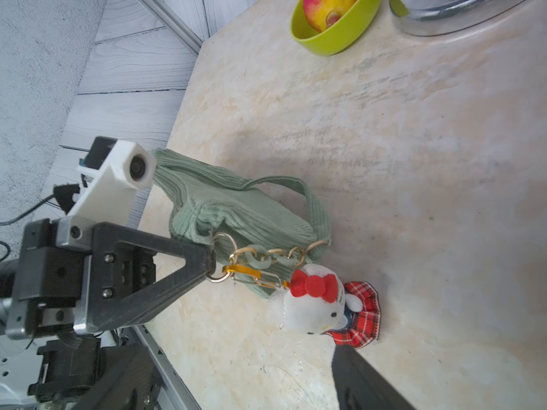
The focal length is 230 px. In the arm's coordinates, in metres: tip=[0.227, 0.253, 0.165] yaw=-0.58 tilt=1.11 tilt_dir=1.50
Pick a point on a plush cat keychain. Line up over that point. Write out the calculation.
Plush cat keychain: at (309, 308)
Spot straight below the gripper: (358, 340)
Gap right in the image ≈ -0.006 m
Gap up in the image ≈ 0.019 m
Image right, in the arm's axes = (cos(yaw), sin(yaw)) = (cos(-0.58), sin(-0.58)) = (0.836, -0.548)
Image up, in the arm's axes = (-sin(yaw), cos(yaw)) = (0.548, 0.836)
Move = gap right × image right + gap up × image up = -0.006 × (0.836, -0.548) + 0.019 × (0.548, 0.836) = (0.005, 0.019) m
New position = tip + move = (0.227, 0.253) + (0.005, 0.019) = (0.232, 0.272) m
Length of the move = √(0.005² + 0.019²) = 0.01965 m
Lined up already (within 0.02 m)? 0.01965 < 0.02, so yes
